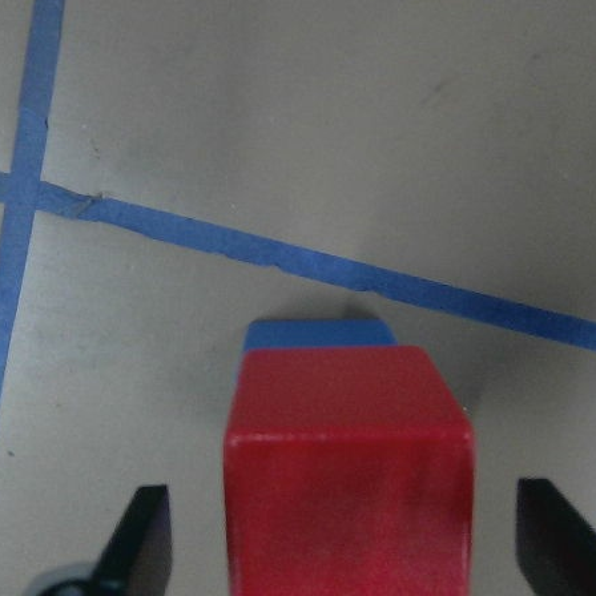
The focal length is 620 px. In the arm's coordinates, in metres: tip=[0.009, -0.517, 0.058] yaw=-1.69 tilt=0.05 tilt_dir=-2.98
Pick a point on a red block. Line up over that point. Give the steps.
Red block: at (349, 471)
Spot straight below the gripper: (339, 499)
Error right in the image ≈ 0.000 m
Error up in the image ≈ 0.025 m
Image right, in the arm's axes = (cos(yaw), sin(yaw)) = (cos(-1.69), sin(-1.69)) = (-0.119, -0.993)
Image up, in the arm's axes = (-sin(yaw), cos(yaw)) = (0.993, -0.119)
Move = error right × image right + error up × image up = 0.000 × (-0.119, -0.993) + 0.025 × (0.993, -0.119) = (0.025, -0.003) m
Target = tip + move = (0.009, -0.517) + (0.025, -0.003) = (0.034, -0.520) m
Distance to move = √(0.025² + (-0.003)²) = 0.025 m
Lined up before the move (within 0.02 m)? 0.025 ≥ 0.02, so no
